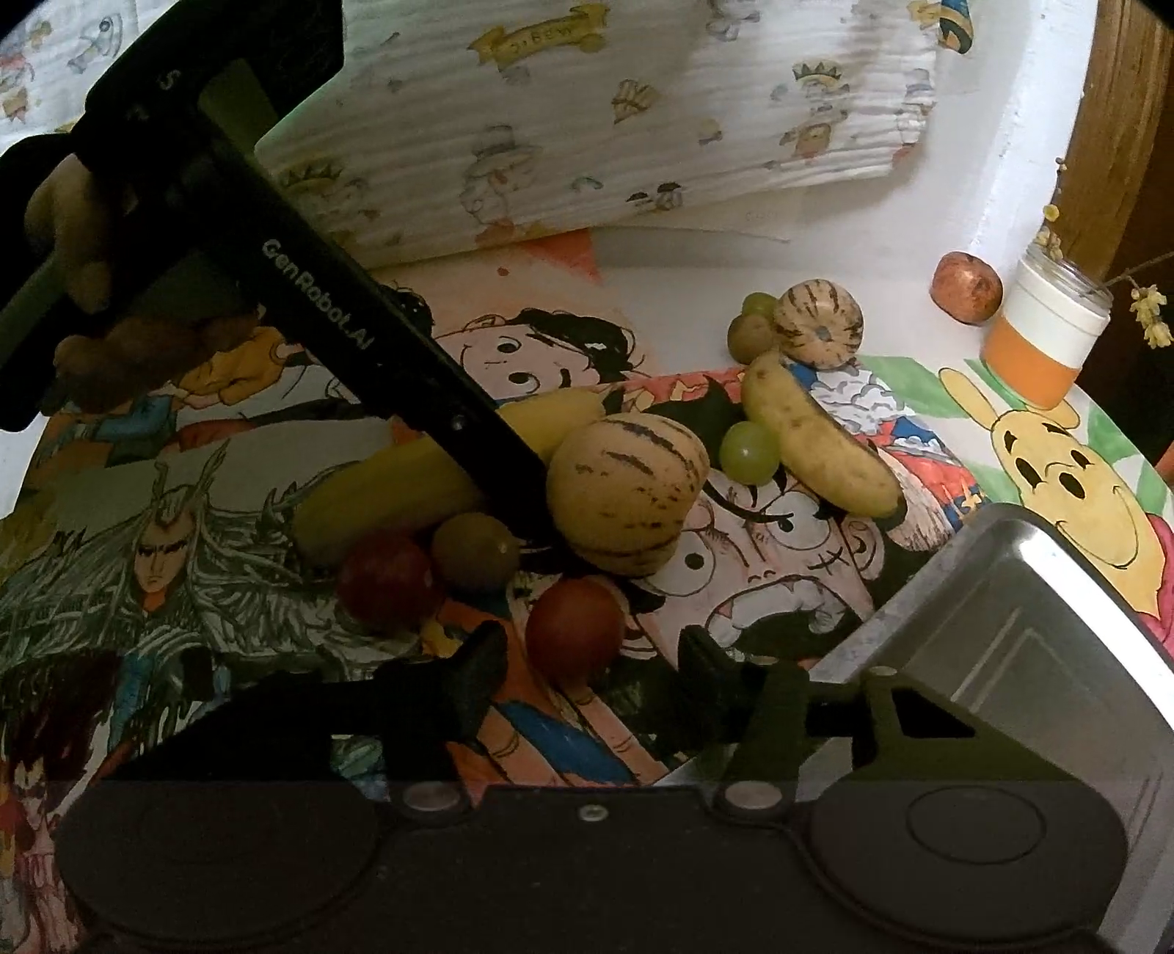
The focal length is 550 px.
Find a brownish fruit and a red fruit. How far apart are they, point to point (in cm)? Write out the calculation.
Brownish fruit: pixel (474, 551), depth ≈ 16.3 cm
Red fruit: pixel (577, 635), depth ≈ 14.9 cm
Offset in the image plane ≈ 3.8 cm
Depth offset = 16.3 - 14.9 = 1.4 cm
Distance = √(offset in the image plane² + depth offset²) = √(3.8² + 1.4²) = 4.0 cm
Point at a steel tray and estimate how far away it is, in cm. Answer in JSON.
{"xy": [1028, 646], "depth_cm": 16.6}
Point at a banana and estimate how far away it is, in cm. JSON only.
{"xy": [412, 478], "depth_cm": 16.7}
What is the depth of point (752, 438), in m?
0.21
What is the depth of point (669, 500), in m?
0.15
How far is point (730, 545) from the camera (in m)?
0.20
